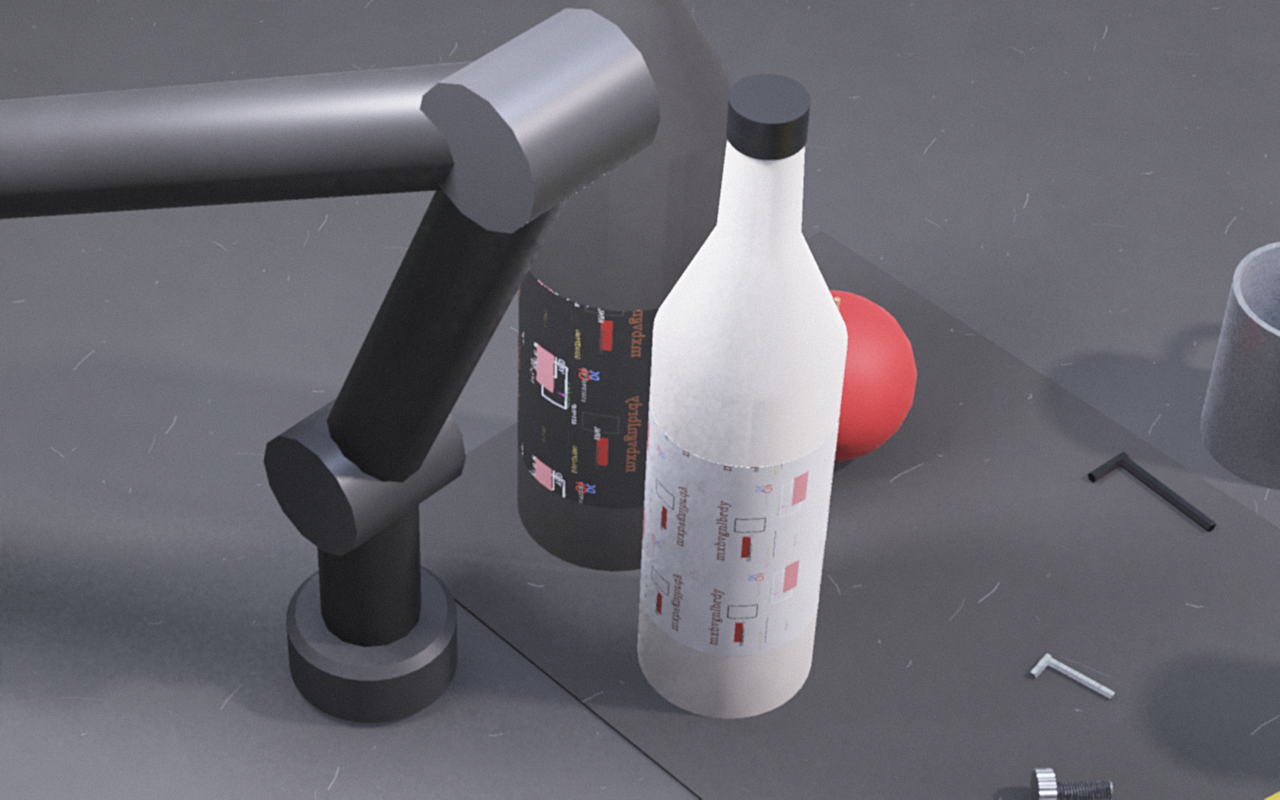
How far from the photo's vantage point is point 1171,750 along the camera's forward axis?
4.021 feet

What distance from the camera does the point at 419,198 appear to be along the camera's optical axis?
1481 mm

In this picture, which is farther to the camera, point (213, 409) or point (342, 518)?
point (213, 409)

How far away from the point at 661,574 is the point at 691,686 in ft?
0.193

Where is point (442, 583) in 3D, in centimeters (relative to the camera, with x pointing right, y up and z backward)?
(-8.5, -7.9, -124.0)

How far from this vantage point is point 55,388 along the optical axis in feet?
4.488

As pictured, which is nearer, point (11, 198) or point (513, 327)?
point (11, 198)

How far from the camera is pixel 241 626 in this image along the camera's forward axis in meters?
1.261

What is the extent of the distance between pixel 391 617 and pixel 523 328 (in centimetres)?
13.6

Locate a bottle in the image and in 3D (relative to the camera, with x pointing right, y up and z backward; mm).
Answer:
(742, 433), at (40, -13, -1115)

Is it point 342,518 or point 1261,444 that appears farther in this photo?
point 1261,444

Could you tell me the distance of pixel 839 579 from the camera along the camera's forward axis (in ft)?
4.239

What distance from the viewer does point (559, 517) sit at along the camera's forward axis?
1278mm

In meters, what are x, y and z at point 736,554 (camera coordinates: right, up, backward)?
(0.039, -0.062, -1.161)

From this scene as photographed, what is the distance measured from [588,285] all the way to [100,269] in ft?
1.161

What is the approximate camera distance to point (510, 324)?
1.412 metres

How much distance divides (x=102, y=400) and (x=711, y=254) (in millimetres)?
392

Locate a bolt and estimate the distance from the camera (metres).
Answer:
(1066, 790), 1.192 metres

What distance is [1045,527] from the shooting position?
1.320 meters
